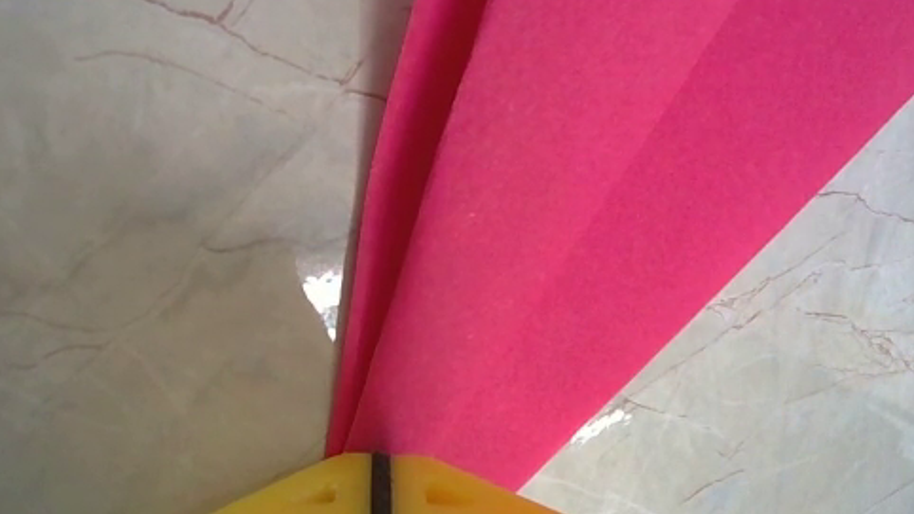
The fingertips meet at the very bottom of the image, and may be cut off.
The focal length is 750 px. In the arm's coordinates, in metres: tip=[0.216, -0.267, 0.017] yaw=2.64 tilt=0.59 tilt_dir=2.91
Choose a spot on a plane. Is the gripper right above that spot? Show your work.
Plane: pixel (653, 82)
Going straight down, the gripper lands at: (369, 485)
Error right in the image ≈ 0.042 m
Error up in the image ≈ 0.048 m
Image right, in the arm's axes = (cos(yaw), sin(yaw)) = (cos(2.64), sin(2.64)) = (-0.877, 0.481)
Image up, in the arm's axes = (-sin(yaw), cos(yaw)) = (-0.481, -0.877)
Move = error right · image right + error up · image up = 0.042 · (-0.877, 0.481) + 0.048 · (-0.481, -0.877) = (-0.060, -0.022) m
Target = tip + move = (0.216, -0.267) + (-0.060, -0.022) = (0.156, -0.289) m
Distance to move = √((-0.060)² + (-0.022)²) = 0.064 m
Lined up (within 0.02 m)? 0.064 ≥ 0.02, so no
